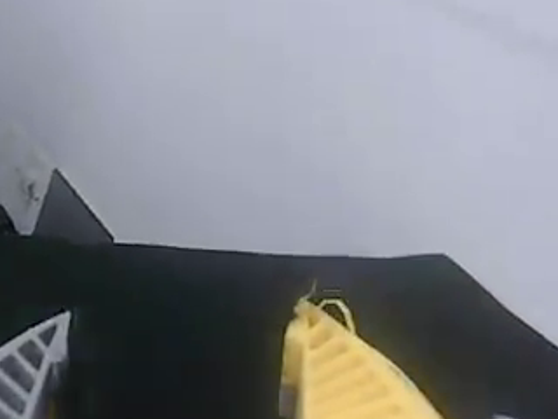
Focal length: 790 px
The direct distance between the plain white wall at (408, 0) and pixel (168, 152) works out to 17.4 inches.
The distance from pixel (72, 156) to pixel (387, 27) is 25.9 inches.
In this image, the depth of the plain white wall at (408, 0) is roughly 35.2 inches.
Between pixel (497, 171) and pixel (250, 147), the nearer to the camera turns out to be pixel (497, 171).
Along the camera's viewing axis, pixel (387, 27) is 35.9 inches out.
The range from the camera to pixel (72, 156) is 53.1 inches.
